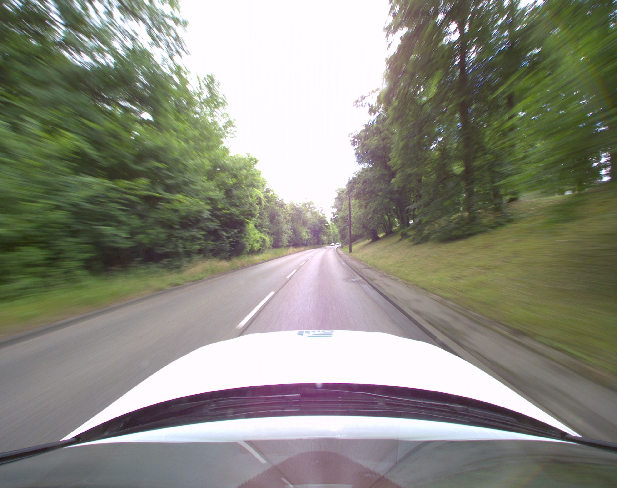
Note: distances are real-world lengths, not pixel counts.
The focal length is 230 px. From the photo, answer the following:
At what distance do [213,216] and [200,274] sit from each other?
14.1ft

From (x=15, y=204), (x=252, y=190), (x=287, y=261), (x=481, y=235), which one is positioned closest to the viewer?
(x=15, y=204)

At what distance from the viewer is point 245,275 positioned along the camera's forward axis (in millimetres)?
11343

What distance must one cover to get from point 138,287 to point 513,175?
979 cm

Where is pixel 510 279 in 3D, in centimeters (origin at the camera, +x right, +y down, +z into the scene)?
(457, 84, 535)

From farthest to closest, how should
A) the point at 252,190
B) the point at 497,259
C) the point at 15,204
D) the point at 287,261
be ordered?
the point at 287,261 → the point at 252,190 → the point at 497,259 → the point at 15,204

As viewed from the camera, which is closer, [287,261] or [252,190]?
[252,190]

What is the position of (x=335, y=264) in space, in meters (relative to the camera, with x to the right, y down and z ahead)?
(1.62, 1.54, 16.55)

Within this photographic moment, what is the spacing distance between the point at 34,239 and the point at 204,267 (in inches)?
230

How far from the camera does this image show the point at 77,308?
4.88m

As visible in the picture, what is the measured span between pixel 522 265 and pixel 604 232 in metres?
2.00

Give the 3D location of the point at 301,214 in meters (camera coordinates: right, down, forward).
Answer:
(-2.24, -5.46, 44.83)

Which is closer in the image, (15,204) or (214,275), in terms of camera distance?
(15,204)

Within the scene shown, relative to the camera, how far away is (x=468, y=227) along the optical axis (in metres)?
10.6

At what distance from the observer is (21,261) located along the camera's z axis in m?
4.72

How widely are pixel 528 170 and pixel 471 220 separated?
406 inches

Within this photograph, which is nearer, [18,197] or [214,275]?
[18,197]

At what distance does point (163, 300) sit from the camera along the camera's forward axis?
6.32 m

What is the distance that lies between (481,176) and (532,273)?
7213 millimetres

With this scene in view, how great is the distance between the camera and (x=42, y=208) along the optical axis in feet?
15.6

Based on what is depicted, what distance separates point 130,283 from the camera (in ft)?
21.5

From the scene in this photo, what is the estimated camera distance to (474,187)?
33.7ft

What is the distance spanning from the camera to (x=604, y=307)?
3356 millimetres
